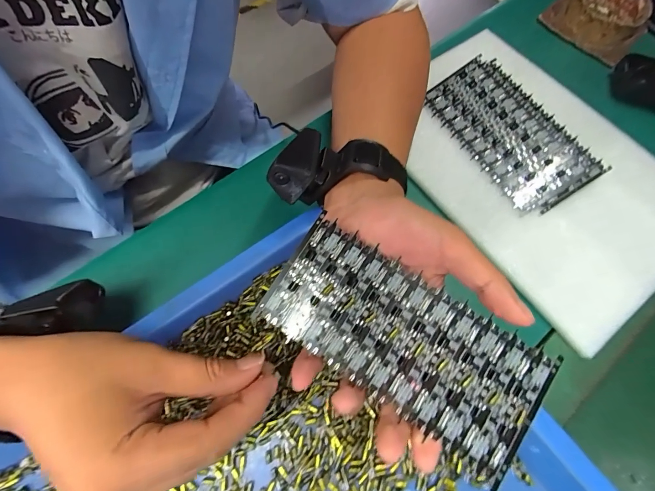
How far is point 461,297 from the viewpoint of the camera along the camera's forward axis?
0.209 m

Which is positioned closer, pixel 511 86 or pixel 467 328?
pixel 467 328

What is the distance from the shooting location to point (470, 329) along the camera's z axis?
0.205 meters

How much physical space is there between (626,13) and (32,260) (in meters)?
0.761

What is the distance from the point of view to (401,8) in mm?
320

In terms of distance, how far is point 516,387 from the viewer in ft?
0.643

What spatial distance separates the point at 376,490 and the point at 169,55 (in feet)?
1.144

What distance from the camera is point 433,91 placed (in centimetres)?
36.2

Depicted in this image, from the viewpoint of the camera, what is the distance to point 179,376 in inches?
7.49

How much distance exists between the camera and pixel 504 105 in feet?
1.113

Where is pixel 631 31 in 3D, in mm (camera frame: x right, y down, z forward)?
(359, -253, 392)

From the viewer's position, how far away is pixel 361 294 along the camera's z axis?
0.704 ft

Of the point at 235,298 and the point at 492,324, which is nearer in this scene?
the point at 492,324

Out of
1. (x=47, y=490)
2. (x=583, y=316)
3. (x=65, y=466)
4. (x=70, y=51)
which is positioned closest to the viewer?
(x=65, y=466)

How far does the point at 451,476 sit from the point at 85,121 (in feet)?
1.294

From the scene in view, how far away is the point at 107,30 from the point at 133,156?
140mm

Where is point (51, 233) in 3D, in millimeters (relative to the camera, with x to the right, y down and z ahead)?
(-320, -14, 396)

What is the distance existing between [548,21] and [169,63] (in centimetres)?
46.2

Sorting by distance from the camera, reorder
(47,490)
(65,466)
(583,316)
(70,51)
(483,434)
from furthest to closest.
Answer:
1. (583,316)
2. (47,490)
3. (70,51)
4. (483,434)
5. (65,466)

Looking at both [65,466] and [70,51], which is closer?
[65,466]

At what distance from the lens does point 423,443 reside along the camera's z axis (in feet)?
0.641

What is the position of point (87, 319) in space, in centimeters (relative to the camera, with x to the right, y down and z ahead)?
(-16.6, 5.0, 23.8)

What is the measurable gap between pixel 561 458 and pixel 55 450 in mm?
295
